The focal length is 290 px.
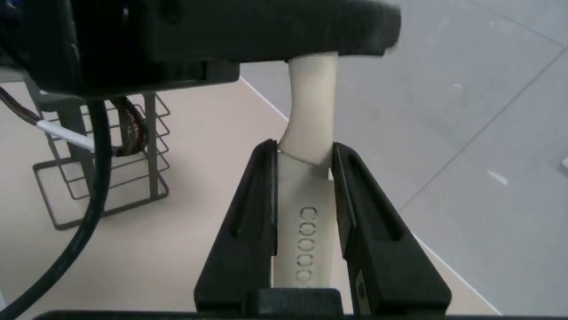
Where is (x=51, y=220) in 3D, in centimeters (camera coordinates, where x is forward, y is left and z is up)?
(39.3, 31.4, -8.6)

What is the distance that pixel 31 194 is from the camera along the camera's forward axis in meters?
0.412

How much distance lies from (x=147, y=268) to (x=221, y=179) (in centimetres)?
22.3

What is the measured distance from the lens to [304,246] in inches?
5.07

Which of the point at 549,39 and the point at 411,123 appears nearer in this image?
the point at 549,39

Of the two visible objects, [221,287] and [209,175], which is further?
[209,175]

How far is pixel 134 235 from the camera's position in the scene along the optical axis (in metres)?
0.427

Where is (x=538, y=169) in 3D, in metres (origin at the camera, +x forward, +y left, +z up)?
(0.439, -0.392, -0.017)

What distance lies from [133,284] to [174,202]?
0.152m

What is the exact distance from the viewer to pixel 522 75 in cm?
43.1

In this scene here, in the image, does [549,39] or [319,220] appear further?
[549,39]

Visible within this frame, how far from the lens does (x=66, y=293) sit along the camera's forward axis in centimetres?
33.8

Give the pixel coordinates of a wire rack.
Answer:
(153, 160)

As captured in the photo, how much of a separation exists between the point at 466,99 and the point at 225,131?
19.07 inches

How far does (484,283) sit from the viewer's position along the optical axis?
0.517 m

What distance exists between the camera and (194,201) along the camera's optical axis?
0.519 meters

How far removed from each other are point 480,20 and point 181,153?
0.574 meters

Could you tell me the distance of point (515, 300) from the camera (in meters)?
0.491
